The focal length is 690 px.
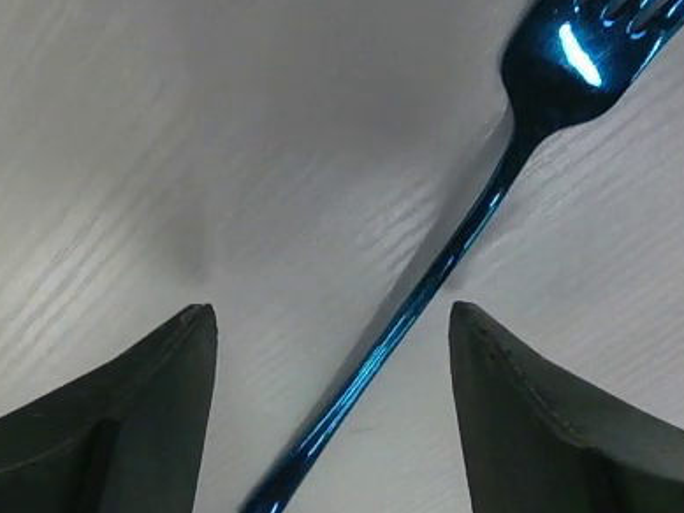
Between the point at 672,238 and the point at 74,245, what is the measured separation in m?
0.133

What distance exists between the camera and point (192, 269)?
160mm

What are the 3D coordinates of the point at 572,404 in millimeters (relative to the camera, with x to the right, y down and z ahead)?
(30, 19, 91)

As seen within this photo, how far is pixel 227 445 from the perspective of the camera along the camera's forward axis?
19.8 centimetres

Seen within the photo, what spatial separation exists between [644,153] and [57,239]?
128mm

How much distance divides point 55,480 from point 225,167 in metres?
0.086

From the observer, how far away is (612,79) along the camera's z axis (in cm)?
12.6

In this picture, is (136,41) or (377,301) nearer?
(136,41)

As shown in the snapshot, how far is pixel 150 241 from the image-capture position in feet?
0.510

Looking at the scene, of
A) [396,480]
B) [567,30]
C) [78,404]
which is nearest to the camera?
[78,404]

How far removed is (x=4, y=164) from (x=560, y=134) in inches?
4.57

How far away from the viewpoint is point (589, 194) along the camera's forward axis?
0.468ft

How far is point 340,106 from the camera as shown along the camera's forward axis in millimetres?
133

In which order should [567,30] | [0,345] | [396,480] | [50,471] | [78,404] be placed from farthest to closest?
[396,480] > [0,345] > [567,30] > [78,404] > [50,471]

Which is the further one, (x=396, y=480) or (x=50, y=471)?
(x=396, y=480)

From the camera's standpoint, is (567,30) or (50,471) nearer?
(50,471)

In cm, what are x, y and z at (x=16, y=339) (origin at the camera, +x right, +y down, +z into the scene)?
(-8.5, 2.2, 17.7)

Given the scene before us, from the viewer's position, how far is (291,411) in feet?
0.616

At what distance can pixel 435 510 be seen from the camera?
212 mm

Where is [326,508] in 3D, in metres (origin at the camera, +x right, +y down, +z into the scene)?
(-0.005, 0.078, 0.214)

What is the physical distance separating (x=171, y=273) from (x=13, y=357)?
0.056 m

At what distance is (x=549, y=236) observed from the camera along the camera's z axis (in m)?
0.149
